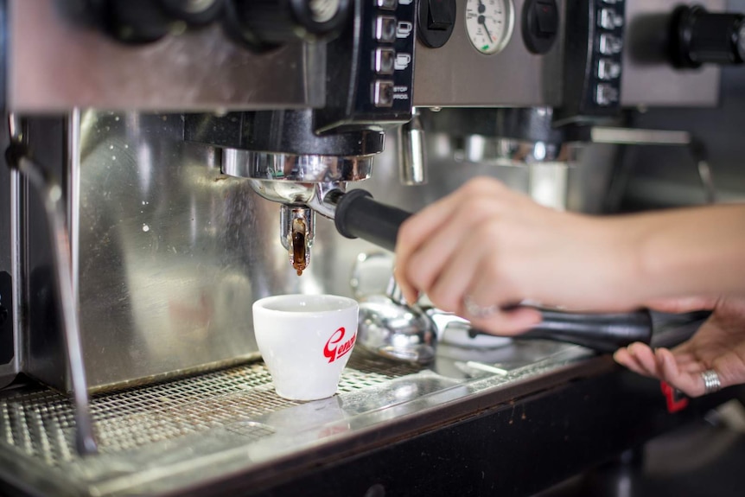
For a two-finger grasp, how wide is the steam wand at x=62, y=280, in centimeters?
~0.8 centimeters
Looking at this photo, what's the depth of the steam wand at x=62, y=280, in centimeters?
~69.5 centimeters
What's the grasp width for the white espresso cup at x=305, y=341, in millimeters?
~67 millimeters
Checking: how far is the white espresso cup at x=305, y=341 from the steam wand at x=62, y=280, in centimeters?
~18.8 centimeters
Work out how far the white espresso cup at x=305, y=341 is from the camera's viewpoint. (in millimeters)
~833 millimeters
